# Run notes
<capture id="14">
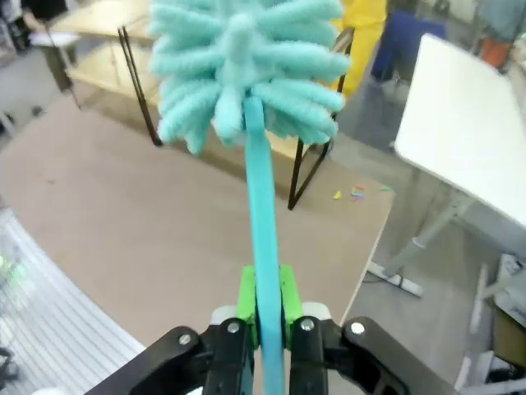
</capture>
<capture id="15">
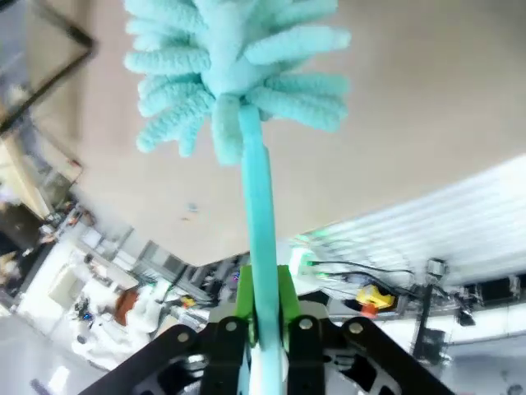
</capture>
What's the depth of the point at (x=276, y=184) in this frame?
0.390m
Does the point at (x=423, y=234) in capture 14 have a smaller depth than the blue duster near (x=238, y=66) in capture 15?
no
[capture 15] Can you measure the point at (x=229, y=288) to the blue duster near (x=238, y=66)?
2.493m
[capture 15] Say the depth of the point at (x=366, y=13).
0.176m
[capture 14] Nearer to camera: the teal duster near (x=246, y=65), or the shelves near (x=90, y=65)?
the teal duster
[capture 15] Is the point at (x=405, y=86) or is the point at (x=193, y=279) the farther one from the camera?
the point at (x=193, y=279)
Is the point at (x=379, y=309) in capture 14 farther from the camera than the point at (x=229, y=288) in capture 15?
no
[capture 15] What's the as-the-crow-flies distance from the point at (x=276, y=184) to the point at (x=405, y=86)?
0.217m
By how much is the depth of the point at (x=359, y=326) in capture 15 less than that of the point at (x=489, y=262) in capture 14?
1.421m
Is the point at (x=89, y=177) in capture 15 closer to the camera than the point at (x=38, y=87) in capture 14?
yes
